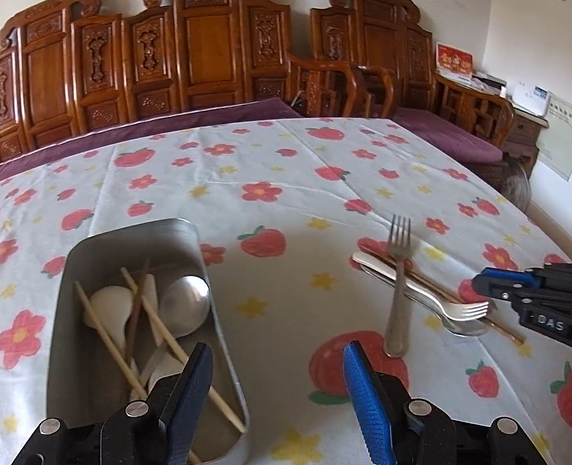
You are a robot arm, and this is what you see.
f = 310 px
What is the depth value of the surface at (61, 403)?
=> 13.6 centimeters.
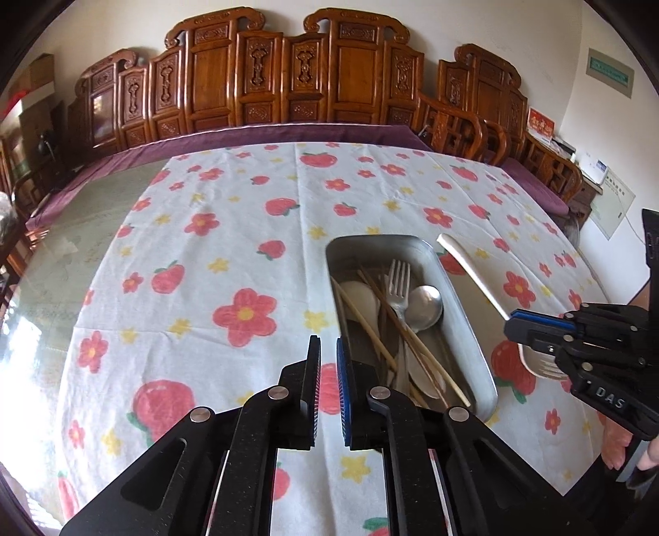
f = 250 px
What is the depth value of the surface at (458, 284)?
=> 30.8 centimeters.
